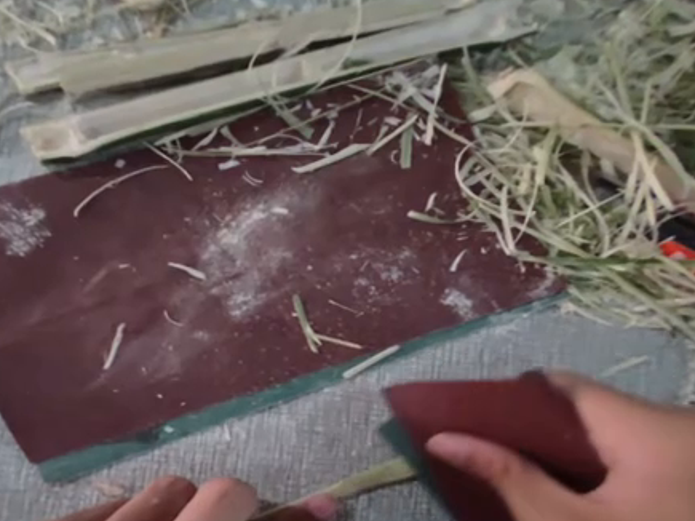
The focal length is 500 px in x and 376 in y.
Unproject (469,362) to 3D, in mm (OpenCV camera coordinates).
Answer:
(49, 53, 203)

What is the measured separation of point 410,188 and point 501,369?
10.2 centimetres

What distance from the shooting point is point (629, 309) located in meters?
0.232

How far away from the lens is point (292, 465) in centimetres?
16.5

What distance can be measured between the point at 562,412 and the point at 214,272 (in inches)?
5.24

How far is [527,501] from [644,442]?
0.138 ft

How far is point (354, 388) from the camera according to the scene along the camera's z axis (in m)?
0.185

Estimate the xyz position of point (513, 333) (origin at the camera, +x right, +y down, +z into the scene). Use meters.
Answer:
(0.067, 0.039, 0.214)

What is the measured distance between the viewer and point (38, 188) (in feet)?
0.621

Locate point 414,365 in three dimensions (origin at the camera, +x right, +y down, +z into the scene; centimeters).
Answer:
(2.7, 5.3, 19.6)

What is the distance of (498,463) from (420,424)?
32 mm

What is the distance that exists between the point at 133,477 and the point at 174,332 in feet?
0.234

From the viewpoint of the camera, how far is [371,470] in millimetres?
169

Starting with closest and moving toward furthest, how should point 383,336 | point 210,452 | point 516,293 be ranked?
point 210,452, point 383,336, point 516,293

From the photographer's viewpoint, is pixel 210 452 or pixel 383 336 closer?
pixel 210 452

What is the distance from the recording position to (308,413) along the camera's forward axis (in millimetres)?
176

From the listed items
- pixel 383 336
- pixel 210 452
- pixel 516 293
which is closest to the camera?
pixel 210 452

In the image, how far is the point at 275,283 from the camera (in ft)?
0.645

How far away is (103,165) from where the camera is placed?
201mm

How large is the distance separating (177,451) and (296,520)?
0.053 meters

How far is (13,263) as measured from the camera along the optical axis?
0.173m
